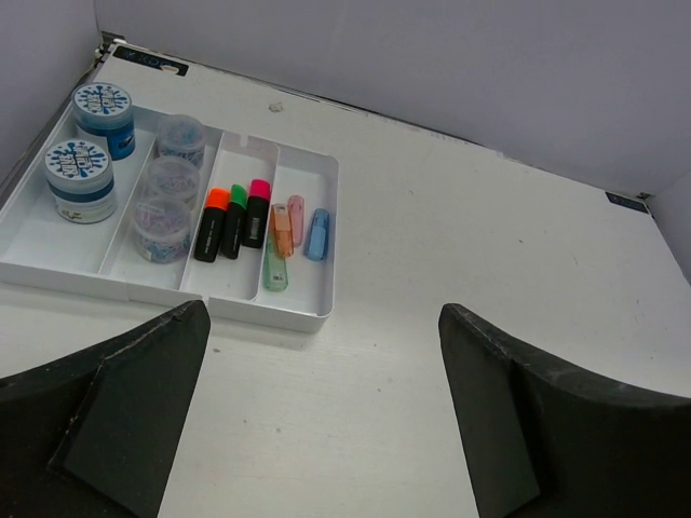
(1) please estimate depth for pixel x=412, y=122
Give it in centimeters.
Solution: 83.4 cm.
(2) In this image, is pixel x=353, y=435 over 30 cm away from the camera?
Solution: Yes.
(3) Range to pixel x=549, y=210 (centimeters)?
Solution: 79.5 cm.
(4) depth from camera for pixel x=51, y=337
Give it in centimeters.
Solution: 40.7 cm.
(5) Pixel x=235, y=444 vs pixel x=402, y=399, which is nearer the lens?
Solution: Pixel x=235, y=444.
